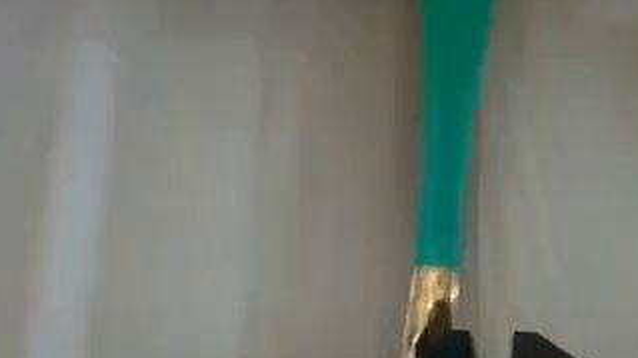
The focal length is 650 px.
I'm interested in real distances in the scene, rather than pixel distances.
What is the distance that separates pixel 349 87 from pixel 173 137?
0.040 meters

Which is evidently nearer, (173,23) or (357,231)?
(357,231)

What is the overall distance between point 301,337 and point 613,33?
0.096m

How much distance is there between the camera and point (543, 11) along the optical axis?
0.146 metres

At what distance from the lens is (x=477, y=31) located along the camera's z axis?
14.1 cm

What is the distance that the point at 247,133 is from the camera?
0.148 meters

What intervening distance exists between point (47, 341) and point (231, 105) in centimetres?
6.3

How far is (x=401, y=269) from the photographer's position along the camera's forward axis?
0.132 metres

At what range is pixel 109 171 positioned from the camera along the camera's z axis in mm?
150

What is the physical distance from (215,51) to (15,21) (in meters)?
0.049

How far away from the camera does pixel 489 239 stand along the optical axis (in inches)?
5.16

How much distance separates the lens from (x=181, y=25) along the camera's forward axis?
160mm

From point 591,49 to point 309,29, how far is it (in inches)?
2.51

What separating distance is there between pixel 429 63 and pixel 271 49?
37 millimetres

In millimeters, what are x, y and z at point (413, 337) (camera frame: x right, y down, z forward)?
(19, 32, 126)

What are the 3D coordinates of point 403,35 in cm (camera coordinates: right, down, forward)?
(1.9, -3.2, 15.0)

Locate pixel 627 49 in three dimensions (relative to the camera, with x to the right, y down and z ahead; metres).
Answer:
(0.069, -0.029, 0.140)

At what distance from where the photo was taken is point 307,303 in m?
0.133

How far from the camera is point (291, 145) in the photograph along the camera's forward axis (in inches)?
5.72

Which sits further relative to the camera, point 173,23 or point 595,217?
point 173,23
